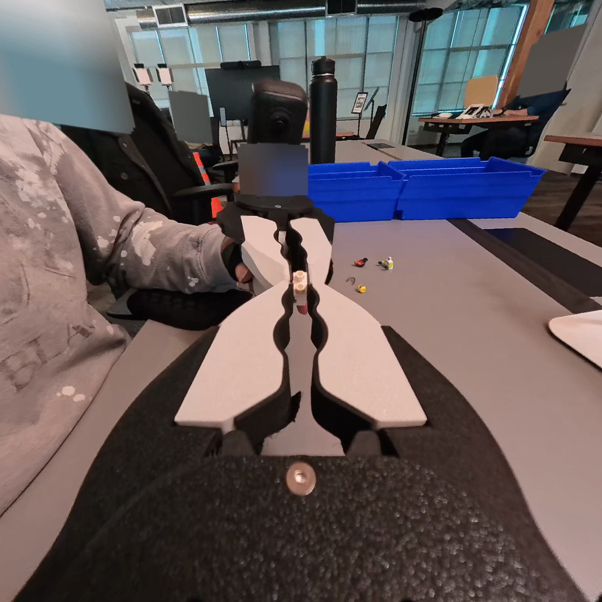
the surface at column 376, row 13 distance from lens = 490.3 cm
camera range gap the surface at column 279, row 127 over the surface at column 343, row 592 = 16.4 cm
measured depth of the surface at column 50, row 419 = 20.3 cm
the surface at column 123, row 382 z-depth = 26.5 cm
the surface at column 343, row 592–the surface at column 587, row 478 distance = 25.8 cm
